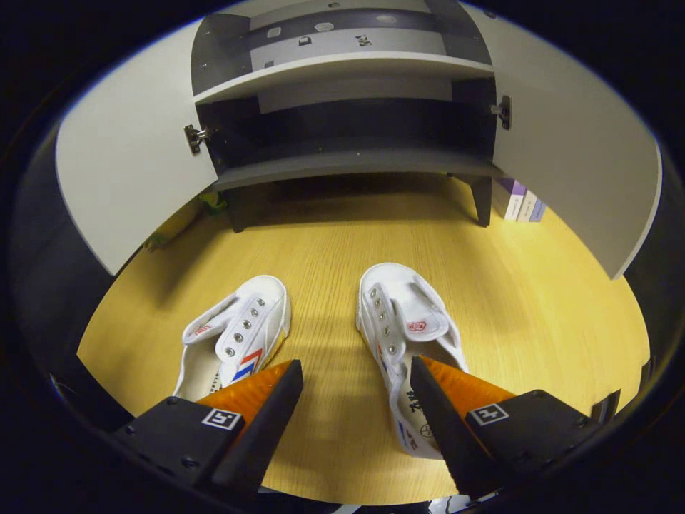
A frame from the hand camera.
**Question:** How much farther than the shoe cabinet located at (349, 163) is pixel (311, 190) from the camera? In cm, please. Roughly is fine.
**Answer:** 23 centimeters

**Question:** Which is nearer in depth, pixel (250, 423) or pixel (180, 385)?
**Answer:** Pixel (250, 423)

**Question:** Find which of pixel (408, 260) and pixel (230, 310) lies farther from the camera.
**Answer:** Pixel (408, 260)

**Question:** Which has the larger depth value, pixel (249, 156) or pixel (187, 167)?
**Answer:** Pixel (249, 156)

